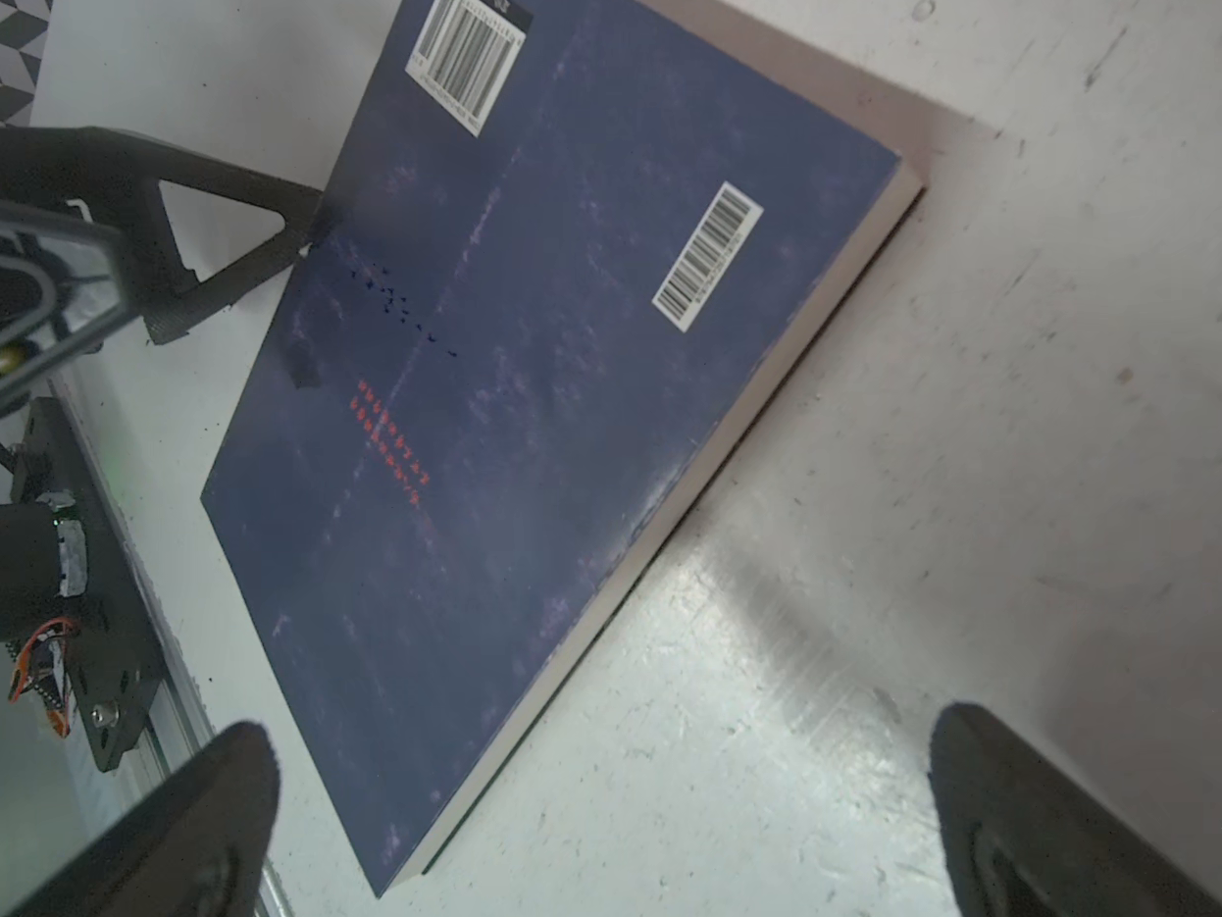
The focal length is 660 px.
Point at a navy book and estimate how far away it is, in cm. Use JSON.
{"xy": [600, 226], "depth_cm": 14.3}
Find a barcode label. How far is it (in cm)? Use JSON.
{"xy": [731, 214], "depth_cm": 12.6}
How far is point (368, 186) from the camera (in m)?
0.20
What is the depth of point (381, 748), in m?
0.18
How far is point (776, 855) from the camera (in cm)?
12.7
